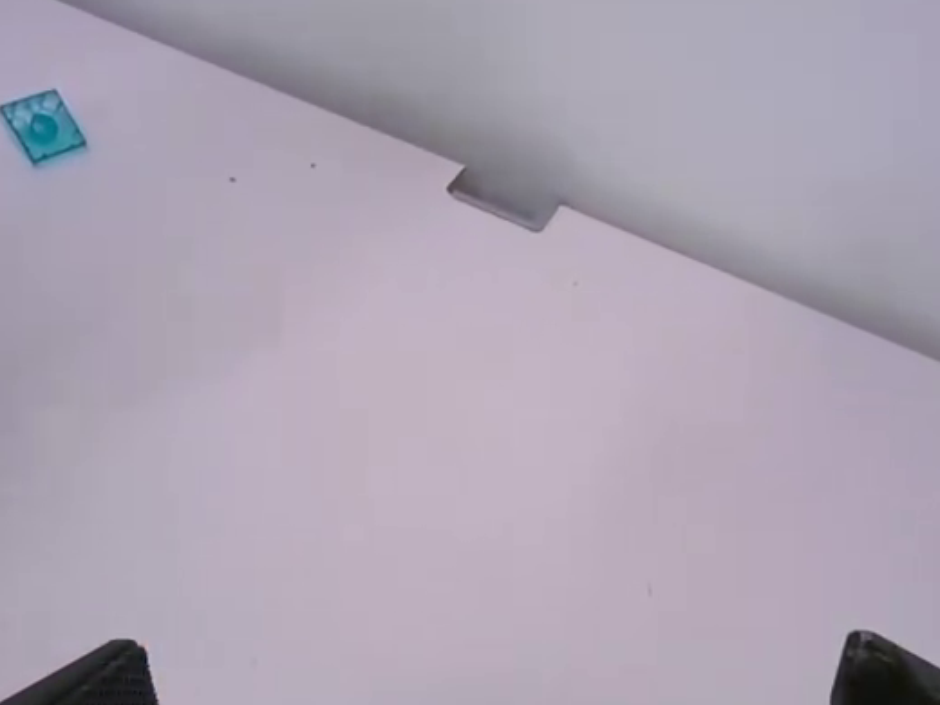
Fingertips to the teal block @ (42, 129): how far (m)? 0.449 metres away.
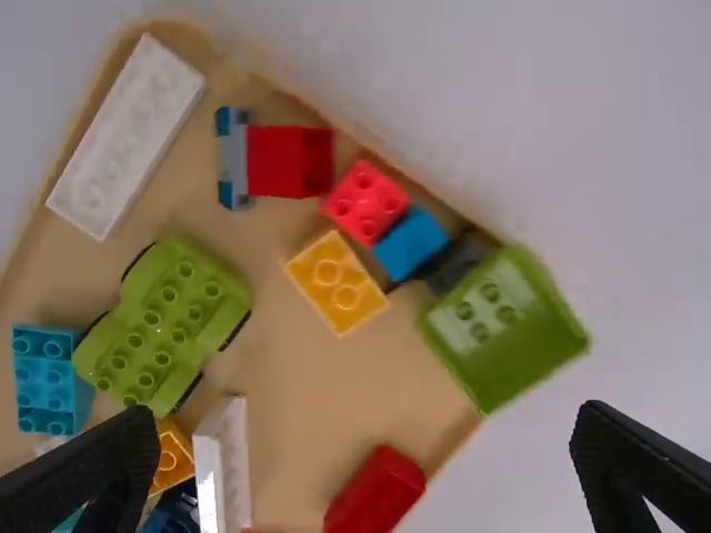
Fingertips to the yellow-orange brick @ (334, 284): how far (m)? 0.136 metres away.
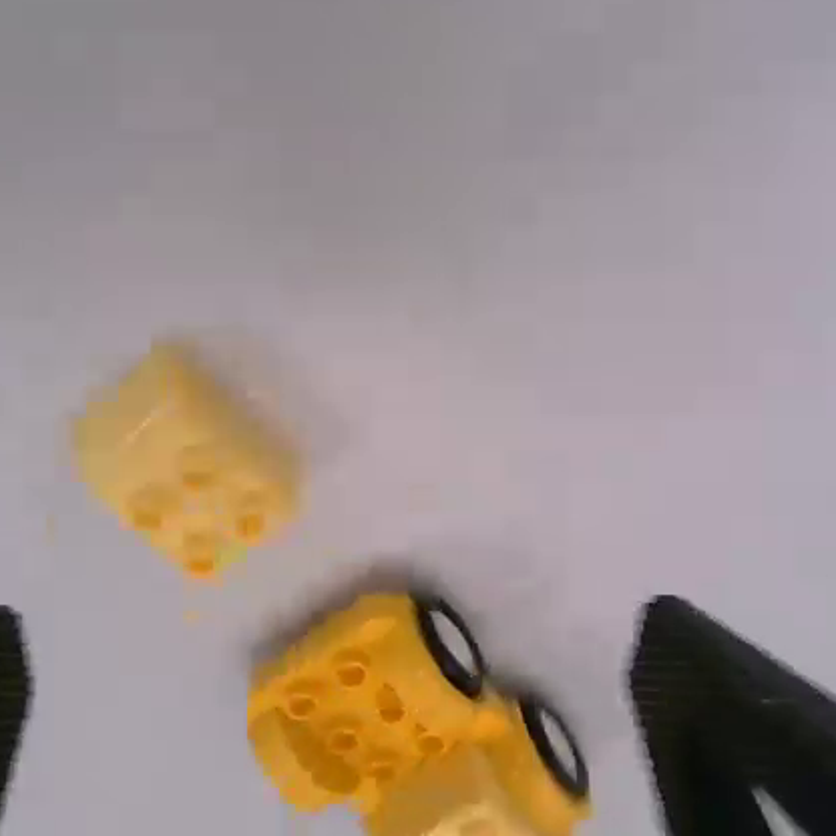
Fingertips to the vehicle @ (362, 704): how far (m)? 0.106 metres away.
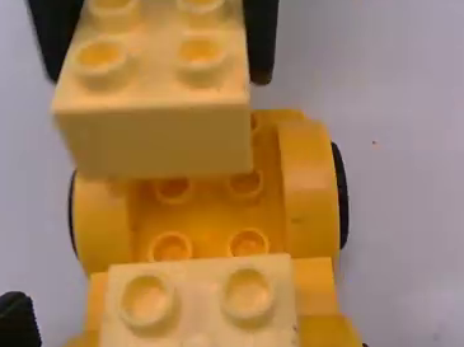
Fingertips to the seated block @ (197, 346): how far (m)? 0.023 metres away.
